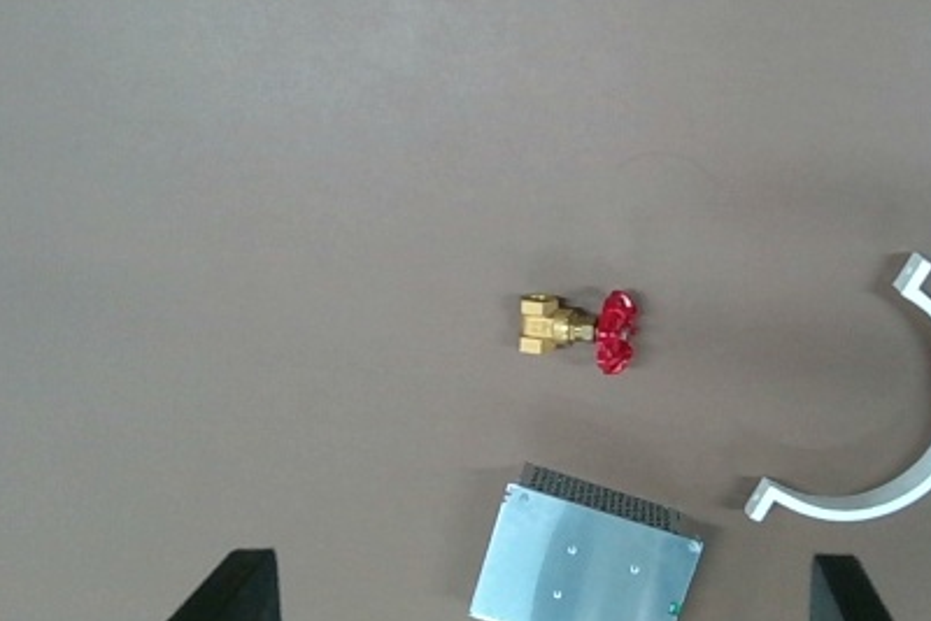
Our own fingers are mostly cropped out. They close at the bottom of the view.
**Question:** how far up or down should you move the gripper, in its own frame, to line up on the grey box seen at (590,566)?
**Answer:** Down by 167 mm.

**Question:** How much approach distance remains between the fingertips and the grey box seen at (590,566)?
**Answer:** 398 mm.

